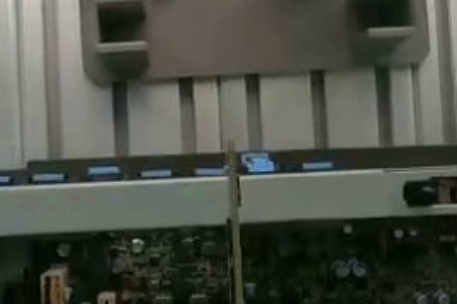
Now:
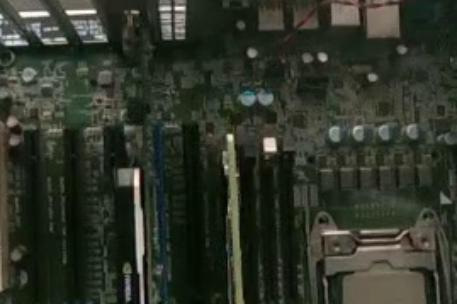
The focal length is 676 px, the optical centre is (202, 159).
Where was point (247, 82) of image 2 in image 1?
[340, 250]
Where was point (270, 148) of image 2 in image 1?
out of view
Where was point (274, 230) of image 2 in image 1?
out of view
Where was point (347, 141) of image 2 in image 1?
out of view
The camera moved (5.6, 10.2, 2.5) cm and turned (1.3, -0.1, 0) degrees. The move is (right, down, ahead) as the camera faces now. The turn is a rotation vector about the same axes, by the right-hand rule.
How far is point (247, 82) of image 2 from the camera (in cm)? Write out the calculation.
Match in image 1: (340, 250)
Lens distortion: small
With the camera's turn undone = (340, 250) rotated by (-1.3, 0.1, 0) degrees = (342, 266)
Shift in y = 266 − 82 = 184 px
Pixels from centre = 266 − 159 = 107 px
Depth = (focal length × move down − pixels from centre × move ahead) ÷ shift = (676 × 10.2 − 107 × 2.5) ÷ 184 = (6895.2 − 267.5) ÷ 184 = 6627.7 ÷ 184 = 36.0 cm
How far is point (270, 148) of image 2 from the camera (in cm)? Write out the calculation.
Match in image 1: out of view, so can't triangulate
Depth ≈ 33.8 cm
